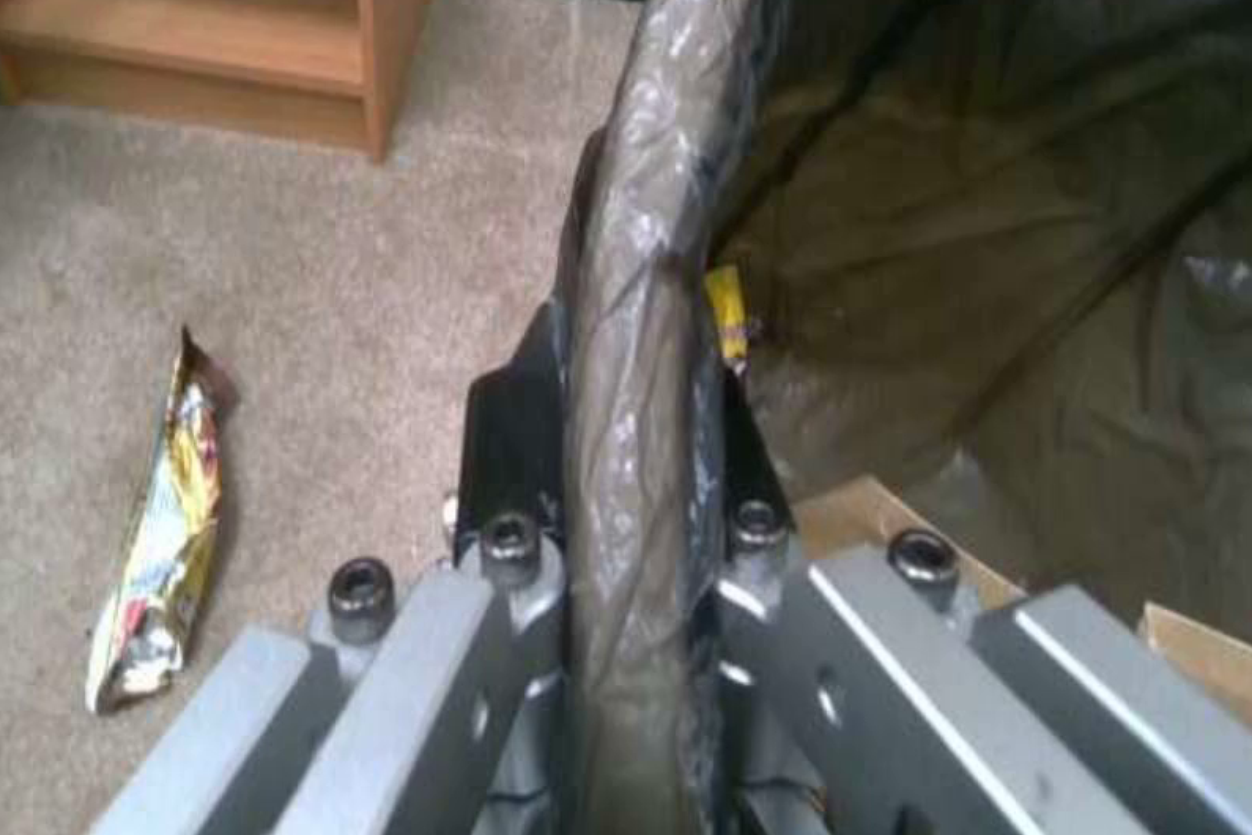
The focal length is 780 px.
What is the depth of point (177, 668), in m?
0.501
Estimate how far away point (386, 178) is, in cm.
79.2
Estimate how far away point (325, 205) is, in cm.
76.4
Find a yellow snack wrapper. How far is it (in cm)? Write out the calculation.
Pixel: (162, 526)
Edges: (135, 518), (216, 542)
Apparent size = √((216 - 135)² + (542 - 518)²) = 84 px
Actual size ≈ 6.1 cm
Distance = focal length · actual size / apparent size = 780 · 6.1 / 84 = 56.6 cm
